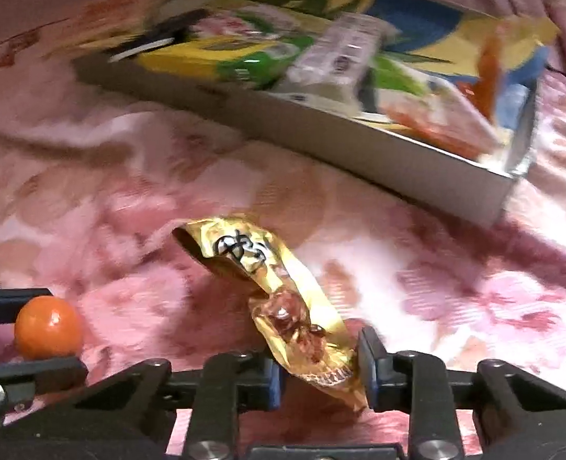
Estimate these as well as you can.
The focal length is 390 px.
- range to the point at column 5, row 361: 15.6 centimetres
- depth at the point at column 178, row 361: 16.3 centimetres
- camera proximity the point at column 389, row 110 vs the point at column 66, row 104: The point at column 389, row 110
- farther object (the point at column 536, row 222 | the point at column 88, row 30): The point at column 88, row 30
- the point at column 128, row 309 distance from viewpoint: 17.6 centimetres
